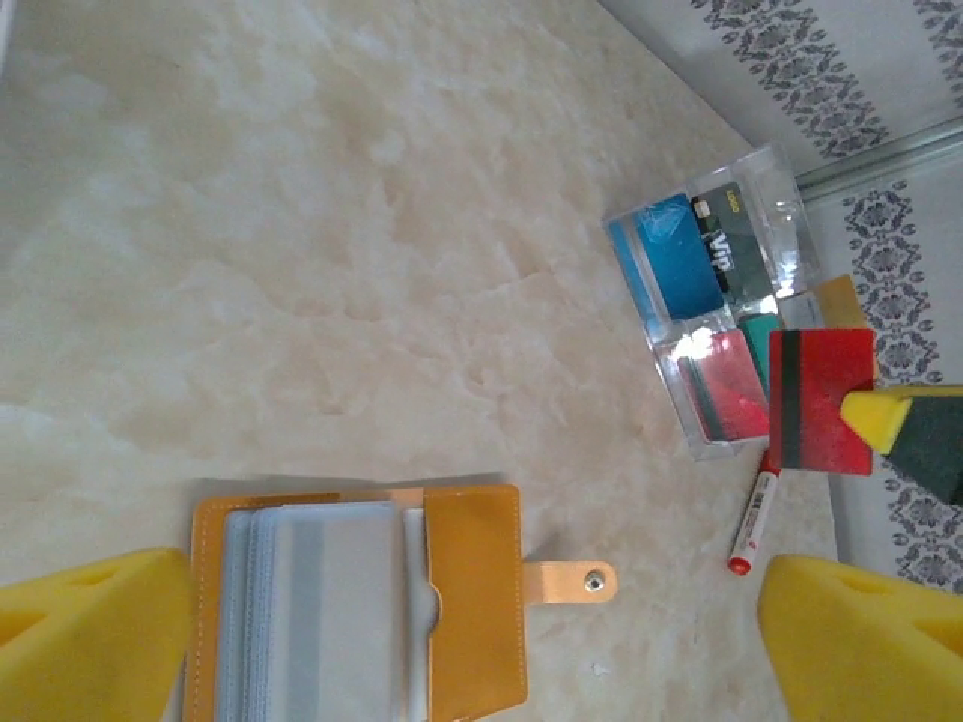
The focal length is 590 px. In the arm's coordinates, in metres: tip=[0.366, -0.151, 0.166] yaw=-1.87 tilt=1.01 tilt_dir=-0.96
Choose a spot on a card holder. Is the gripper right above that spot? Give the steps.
Card holder: at (483, 582)
Going straight down, the gripper lands at: (160, 552)
Offset right in the image ~ 0.142 m
Offset up in the image ~ -0.015 m
Image right, in the arm's axes = (cos(yaw), sin(yaw)) = (cos(-1.87), sin(-1.87)) = (-0.295, -0.956)
Image up, in the arm's axes = (-sin(yaw), cos(yaw)) = (0.956, -0.295)
Move = offset right * image right + offset up * image up = 0.142 * (-0.295, -0.956) + (-0.015) * (0.956, -0.295) = (-0.056, -0.131) m
Goal = tip + move = (0.366, -0.151) + (-0.056, -0.131) = (0.310, -0.282) m
Length of the move = sqrt((-0.056)**2 + (-0.131)**2) = 0.142 m
Lined up (within 0.02 m)? 0.142 >= 0.02, so no
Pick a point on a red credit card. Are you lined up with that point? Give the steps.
Red credit card: at (817, 364)
Going straight down, the gripper lands at: (160, 552)
Offset right in the image ~ 0.319 m
Offset up in the image ~ 0.108 m
Image right, in the arm's axes = (cos(yaw), sin(yaw)) = (cos(-1.87), sin(-1.87)) = (-0.295, -0.956)
Image up, in the arm's axes = (-sin(yaw), cos(yaw)) = (0.956, -0.295)
Move = offset right * image right + offset up * image up = 0.319 * (-0.295, -0.956) + 0.108 * (0.956, -0.295) = (0.009, -0.337) m
Goal = tip + move = (0.366, -0.151) + (0.009, -0.337) = (0.375, -0.488) m
Length of the move = sqrt(0.009**2 + (-0.337)**2) = 0.337 m
Lined up (within 0.02 m)? 0.337 >= 0.02, so no
